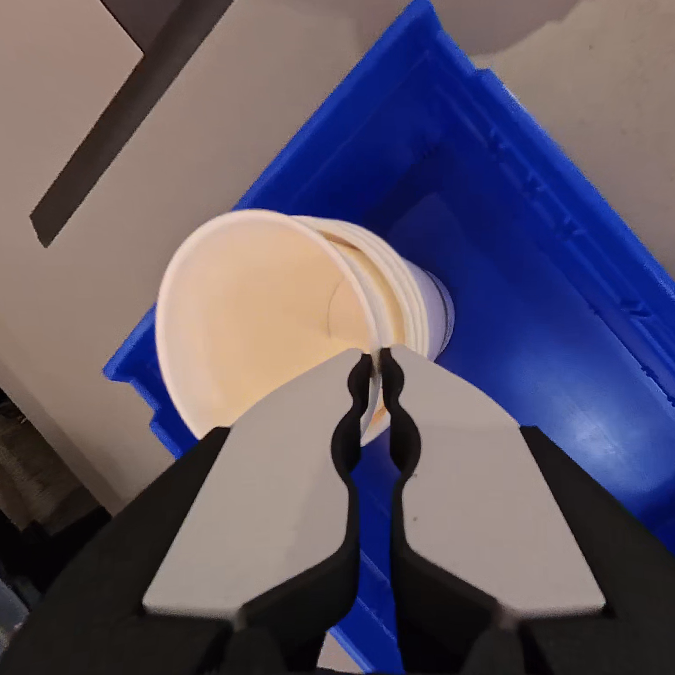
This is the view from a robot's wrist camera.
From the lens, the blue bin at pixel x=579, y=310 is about 10 inches away.
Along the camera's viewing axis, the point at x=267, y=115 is 12 inches out.
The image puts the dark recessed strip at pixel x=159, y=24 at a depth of 13 inches.
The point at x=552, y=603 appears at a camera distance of 2 inches.
